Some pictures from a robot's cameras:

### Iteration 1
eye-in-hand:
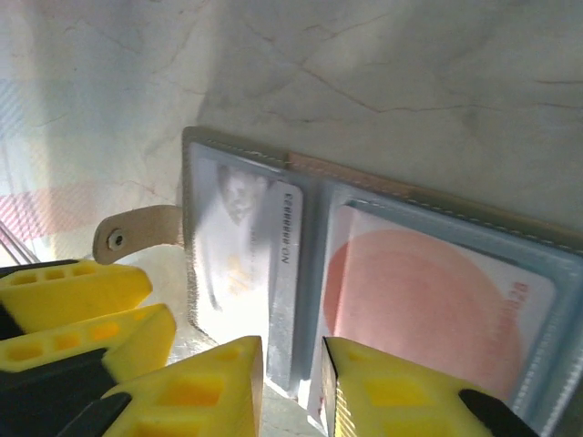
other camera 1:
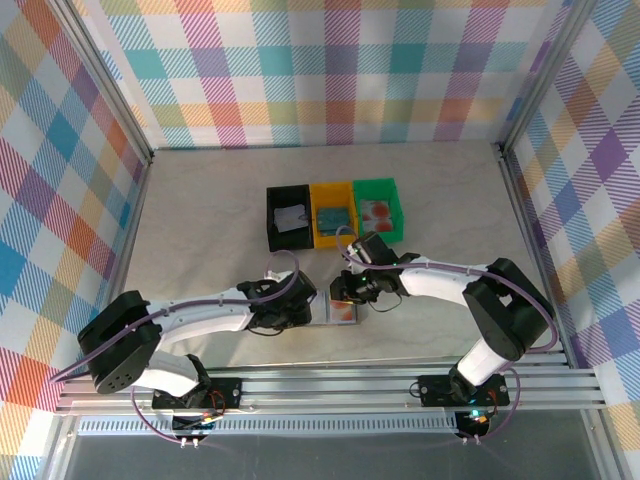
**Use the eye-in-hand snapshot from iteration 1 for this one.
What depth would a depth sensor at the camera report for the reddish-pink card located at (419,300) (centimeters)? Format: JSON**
{"result_cm": 9.3}


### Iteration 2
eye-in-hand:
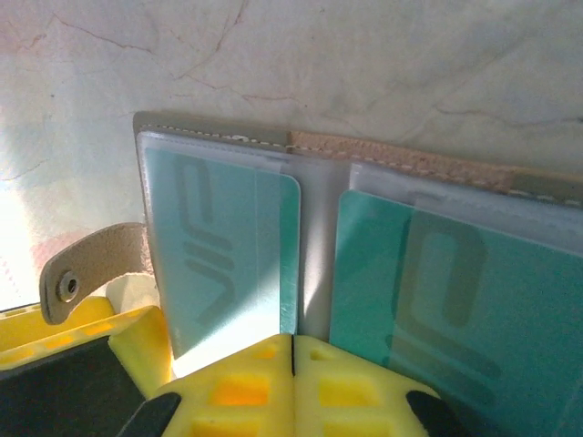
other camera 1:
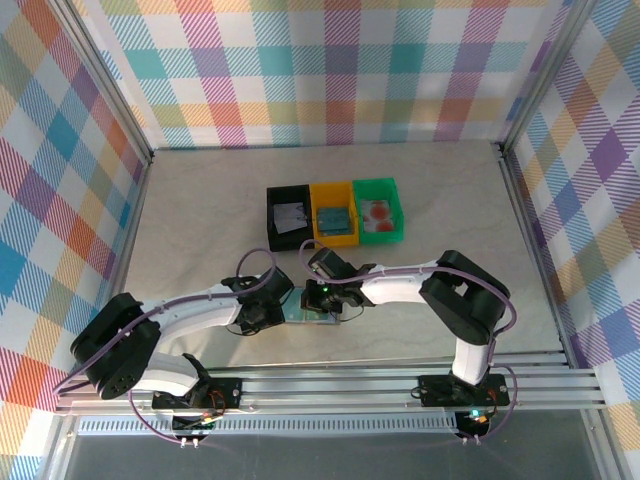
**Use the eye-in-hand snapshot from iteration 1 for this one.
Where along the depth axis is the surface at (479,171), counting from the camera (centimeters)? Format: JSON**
{"result_cm": 8.5}

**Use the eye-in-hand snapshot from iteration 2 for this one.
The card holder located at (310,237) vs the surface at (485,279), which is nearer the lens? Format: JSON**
{"result": "surface at (485,279)"}

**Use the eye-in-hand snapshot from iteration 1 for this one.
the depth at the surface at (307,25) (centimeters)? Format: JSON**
{"result_cm": 10.5}

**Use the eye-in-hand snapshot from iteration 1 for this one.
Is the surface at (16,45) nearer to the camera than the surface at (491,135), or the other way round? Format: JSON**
{"result": "surface at (491,135)"}

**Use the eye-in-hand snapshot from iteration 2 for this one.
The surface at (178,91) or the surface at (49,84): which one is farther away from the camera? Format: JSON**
{"result": "surface at (49,84)"}

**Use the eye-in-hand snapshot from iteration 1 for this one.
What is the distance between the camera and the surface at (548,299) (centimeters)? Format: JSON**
{"result_cm": 7.4}

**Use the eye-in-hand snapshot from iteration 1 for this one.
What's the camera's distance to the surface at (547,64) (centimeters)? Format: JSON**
{"result_cm": 7.2}

